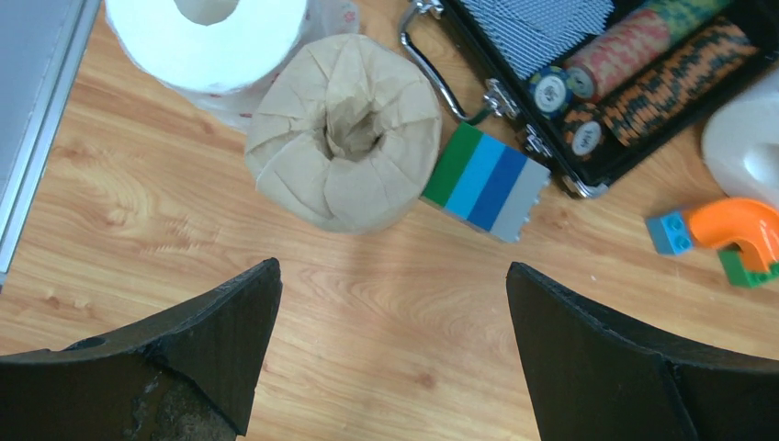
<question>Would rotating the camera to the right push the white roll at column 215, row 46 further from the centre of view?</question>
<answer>Yes</answer>
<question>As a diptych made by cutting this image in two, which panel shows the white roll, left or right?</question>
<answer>Left</answer>
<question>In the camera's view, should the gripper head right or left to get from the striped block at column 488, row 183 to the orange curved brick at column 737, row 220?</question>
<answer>Right</answer>
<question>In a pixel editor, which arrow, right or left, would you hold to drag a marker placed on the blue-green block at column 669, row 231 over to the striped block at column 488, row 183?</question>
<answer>Left</answer>
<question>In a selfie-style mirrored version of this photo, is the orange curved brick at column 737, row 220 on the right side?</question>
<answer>No</answer>
